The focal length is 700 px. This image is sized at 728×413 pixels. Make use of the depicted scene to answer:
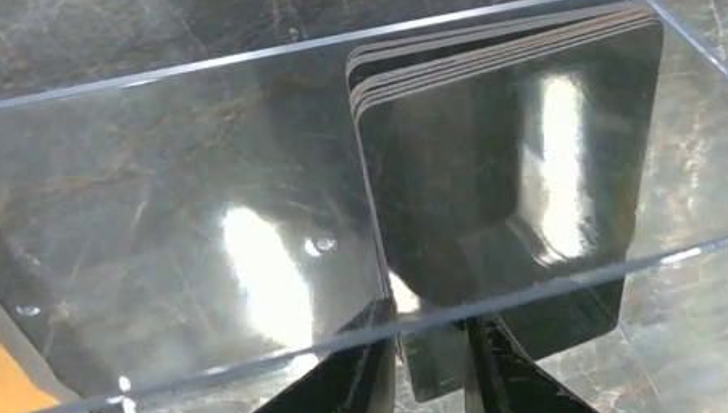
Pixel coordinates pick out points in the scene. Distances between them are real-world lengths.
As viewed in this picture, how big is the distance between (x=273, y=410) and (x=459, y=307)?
0.162ft

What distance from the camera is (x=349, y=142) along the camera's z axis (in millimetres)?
128

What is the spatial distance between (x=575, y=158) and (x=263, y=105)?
0.059 metres

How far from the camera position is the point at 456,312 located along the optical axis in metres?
0.130

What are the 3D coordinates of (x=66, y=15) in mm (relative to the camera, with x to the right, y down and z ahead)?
(-44, -29, 111)

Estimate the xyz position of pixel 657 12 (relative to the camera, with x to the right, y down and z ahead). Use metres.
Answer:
(0.054, -0.036, 0.124)

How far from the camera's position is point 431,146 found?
0.418 feet

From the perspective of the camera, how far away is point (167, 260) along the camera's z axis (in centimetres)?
13.7

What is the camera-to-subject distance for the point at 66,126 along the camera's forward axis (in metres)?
0.122

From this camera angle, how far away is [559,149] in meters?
0.131

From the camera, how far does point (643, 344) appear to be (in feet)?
0.663

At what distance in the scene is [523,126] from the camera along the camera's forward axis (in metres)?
0.128

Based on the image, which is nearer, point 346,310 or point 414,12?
point 414,12

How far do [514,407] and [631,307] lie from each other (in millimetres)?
114

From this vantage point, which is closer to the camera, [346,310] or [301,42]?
[301,42]
